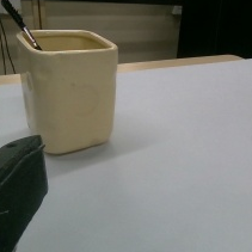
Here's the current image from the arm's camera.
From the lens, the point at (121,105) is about 0.383 m away.
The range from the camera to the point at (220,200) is 0.235 m.
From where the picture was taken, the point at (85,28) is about 1.551 m away.
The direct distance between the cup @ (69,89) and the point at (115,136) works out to 0.098 m.
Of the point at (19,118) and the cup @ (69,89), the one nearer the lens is the cup @ (69,89).
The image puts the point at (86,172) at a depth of 0.255 m.
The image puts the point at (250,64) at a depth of 0.622 m.
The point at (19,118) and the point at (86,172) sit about 0.132 m from each other.
